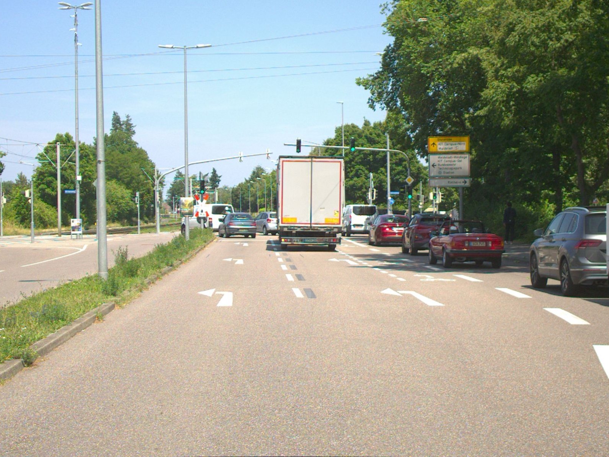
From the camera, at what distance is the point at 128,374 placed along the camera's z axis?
12255 millimetres

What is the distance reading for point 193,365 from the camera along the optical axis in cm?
1287

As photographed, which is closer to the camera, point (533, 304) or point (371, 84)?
point (533, 304)

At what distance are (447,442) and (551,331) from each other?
8462 mm

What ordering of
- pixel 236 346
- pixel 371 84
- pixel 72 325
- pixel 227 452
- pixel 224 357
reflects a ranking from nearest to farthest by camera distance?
pixel 227 452, pixel 224 357, pixel 236 346, pixel 72 325, pixel 371 84

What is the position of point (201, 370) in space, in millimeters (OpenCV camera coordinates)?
(-993, 1353, 12520)

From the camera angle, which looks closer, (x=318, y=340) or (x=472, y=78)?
(x=318, y=340)

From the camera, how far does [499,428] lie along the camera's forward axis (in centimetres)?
914

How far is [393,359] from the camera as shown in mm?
13336

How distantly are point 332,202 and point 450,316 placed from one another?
3231cm

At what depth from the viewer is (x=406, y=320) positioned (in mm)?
18205

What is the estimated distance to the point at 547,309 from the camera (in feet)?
66.7

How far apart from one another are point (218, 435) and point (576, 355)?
6152 mm

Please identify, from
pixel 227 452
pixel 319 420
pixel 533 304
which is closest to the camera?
pixel 227 452

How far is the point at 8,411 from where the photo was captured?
9919 mm

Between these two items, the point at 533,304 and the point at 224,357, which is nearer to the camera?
the point at 224,357

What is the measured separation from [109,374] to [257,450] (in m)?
4.18

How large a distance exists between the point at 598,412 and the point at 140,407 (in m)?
3.50

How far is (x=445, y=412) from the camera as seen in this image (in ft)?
32.3

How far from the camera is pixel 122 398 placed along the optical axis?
1064 centimetres

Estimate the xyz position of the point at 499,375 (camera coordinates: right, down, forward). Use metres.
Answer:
(1.80, 1.35, 12.09)

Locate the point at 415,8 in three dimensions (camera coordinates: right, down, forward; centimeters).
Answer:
(506, -1000, 5970)

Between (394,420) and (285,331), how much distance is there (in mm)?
7088
